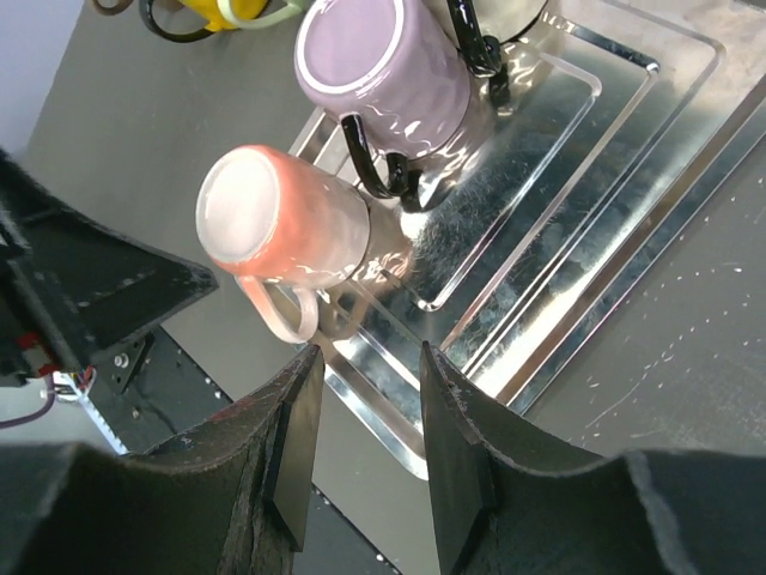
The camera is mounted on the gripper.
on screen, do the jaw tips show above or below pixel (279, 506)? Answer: The jaw tips appear above pixel (279, 506) in the image.
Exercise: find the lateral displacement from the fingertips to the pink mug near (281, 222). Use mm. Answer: 54 millimeters left to line up with the pink mug near (281, 222).
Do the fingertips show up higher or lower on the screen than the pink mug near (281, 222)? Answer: The fingertips are lower in the camera image.
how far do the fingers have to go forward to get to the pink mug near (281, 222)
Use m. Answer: 0.125 meters.
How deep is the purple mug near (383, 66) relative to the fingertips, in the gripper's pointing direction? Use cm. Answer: That'd be 17.2 centimeters.
